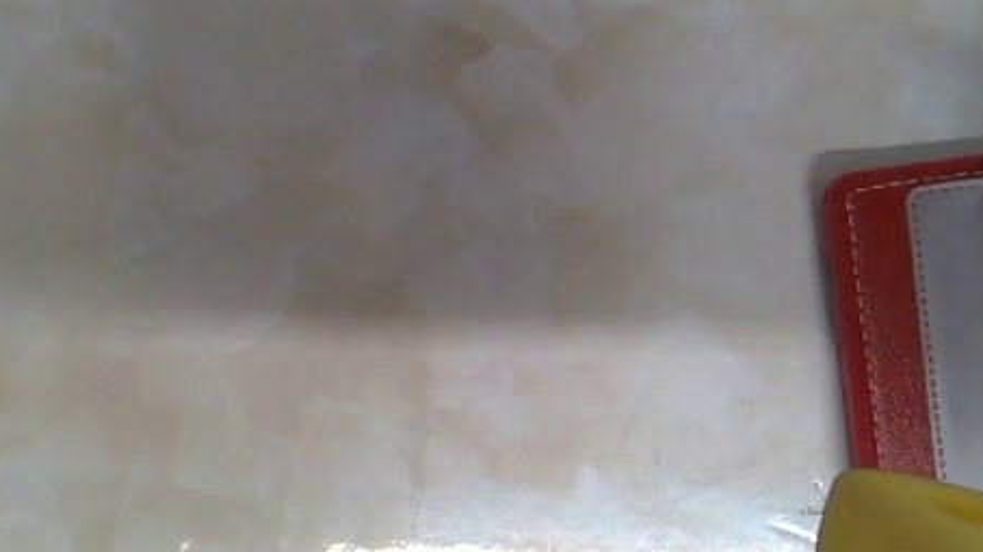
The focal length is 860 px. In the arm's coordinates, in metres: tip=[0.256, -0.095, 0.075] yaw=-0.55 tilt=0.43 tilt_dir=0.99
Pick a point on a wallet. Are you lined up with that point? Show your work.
Wallet: at (964, 258)
Going straight down, the gripper lands at: (396, 371)
Error right in the image ≈ 0.104 m
Error up in the image ≈ 0.022 m
Image right, in the arm's axes = (cos(yaw), sin(yaw)) = (cos(-0.55), sin(-0.55)) = (0.853, -0.523)
Image up, in the arm's axes = (-sin(yaw), cos(yaw)) = (0.523, 0.853)
Move = error right · image right + error up · image up = 0.104 · (0.853, -0.523) + 0.022 · (0.523, 0.853) = (0.100, -0.036) m
Goal = tip + move = (0.256, -0.095) + (0.100, -0.036) = (0.356, -0.131) m
Distance to move = √(0.100² + (-0.036)²) = 0.106 m
Lined up (within 0.02 m)? 0.106 ≥ 0.02, so no
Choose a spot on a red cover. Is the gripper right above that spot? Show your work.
Red cover: at (864, 204)
Going straight down, the gripper lands at: (396, 371)
Error right in the image ≈ 0.085 m
Error up in the image ≈ 0.032 m
Image right, in the arm's axes = (cos(yaw), sin(yaw)) = (cos(-0.55), sin(-0.55)) = (0.853, -0.523)
Image up, in the arm's axes = (-sin(yaw), cos(yaw)) = (0.523, 0.853)
Move = error right · image right + error up · image up = 0.085 · (0.853, -0.523) + 0.032 · (0.523, 0.853) = (0.089, -0.017) m
Goal = tip + move = (0.256, -0.095) + (0.089, -0.017) = (0.345, -0.112) m
Distance to move = √(0.089² + (-0.017)²) = 0.091 m
Lined up (within 0.02 m)? 0.091 ≥ 0.02, so no
